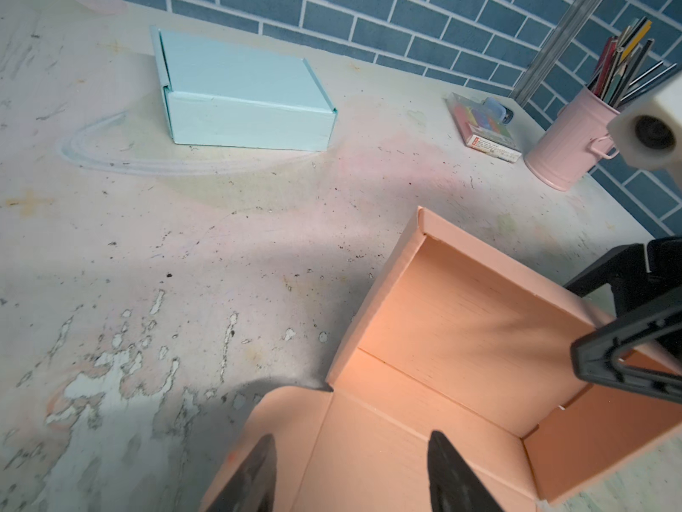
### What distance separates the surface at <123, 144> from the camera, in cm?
25.3 cm.

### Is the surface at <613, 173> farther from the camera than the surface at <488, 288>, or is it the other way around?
The surface at <613, 173>.

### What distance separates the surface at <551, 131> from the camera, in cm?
47.5 cm.

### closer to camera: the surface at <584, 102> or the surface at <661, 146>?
The surface at <661, 146>.

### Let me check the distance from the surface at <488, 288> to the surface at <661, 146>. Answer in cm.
10.2 cm.

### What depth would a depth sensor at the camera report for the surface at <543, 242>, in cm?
37.2 cm.

